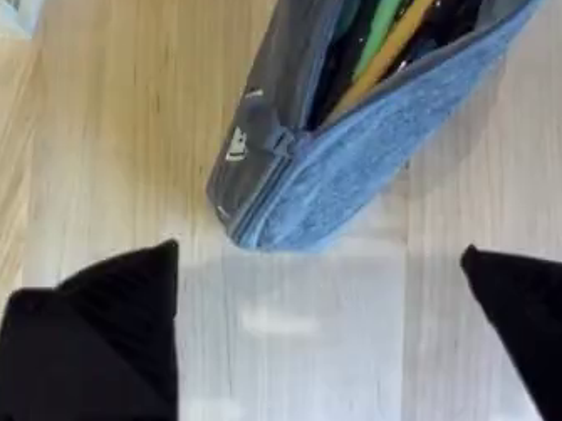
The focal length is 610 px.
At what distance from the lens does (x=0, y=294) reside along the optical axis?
1.222ft

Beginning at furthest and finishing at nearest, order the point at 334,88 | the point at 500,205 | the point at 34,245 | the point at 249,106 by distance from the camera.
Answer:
the point at 34,245 → the point at 500,205 → the point at 334,88 → the point at 249,106

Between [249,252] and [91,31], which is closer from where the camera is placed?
[249,252]

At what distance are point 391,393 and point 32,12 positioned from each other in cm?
32.4

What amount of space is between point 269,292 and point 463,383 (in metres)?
0.111

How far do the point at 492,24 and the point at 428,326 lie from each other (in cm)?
15.5

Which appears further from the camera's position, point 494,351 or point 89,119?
point 89,119

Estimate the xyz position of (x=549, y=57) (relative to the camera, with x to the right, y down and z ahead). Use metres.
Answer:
(0.140, -0.081, 0.355)

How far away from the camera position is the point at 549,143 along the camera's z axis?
0.349 meters

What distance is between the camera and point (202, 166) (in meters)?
0.367

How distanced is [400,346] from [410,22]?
0.550 feet

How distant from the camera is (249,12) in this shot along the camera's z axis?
0.378m

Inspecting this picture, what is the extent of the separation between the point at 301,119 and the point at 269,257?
0.109 metres

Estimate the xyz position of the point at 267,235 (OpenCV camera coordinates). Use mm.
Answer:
(-7, 12, 304)

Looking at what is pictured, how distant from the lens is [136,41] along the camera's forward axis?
38.4 centimetres

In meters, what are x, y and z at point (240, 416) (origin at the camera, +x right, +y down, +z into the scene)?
(-0.023, 0.117, 0.345)

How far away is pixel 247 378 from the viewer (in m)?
0.347

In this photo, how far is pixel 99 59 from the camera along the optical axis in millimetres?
385

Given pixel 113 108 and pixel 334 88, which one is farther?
pixel 113 108

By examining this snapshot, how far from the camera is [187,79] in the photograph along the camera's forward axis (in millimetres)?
376

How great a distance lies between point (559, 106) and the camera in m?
0.351

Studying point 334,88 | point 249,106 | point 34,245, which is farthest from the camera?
point 34,245

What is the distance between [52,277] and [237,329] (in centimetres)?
12.3
